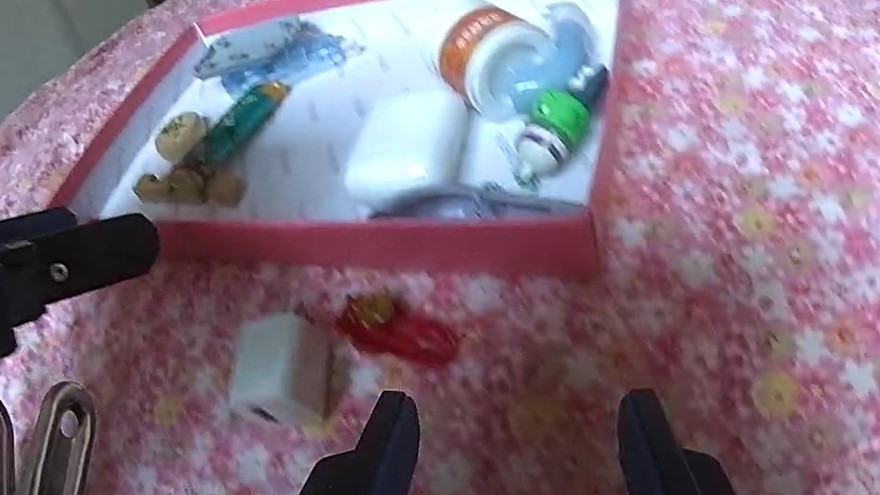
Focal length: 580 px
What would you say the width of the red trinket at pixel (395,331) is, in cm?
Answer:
Close to 1.9 cm.
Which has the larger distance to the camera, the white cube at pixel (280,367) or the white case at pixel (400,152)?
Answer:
It would be the white case.
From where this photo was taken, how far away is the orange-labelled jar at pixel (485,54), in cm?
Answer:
The camera is 20.4 cm from the orange-labelled jar at pixel (485,54).
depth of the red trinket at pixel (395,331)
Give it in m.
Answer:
Maybe 0.178 m.
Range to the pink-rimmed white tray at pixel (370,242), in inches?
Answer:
Approximately 7.2 in.
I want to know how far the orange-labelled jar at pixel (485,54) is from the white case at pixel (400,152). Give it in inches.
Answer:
About 1.9 in.
